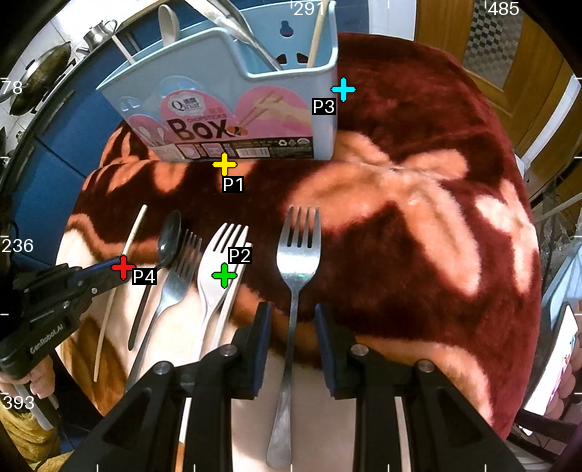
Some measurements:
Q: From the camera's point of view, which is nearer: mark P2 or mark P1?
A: mark P2
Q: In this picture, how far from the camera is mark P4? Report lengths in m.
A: around 0.146 m
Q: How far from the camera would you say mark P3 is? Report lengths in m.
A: around 0.174 m
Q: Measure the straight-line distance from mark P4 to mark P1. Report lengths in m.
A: around 0.121 m
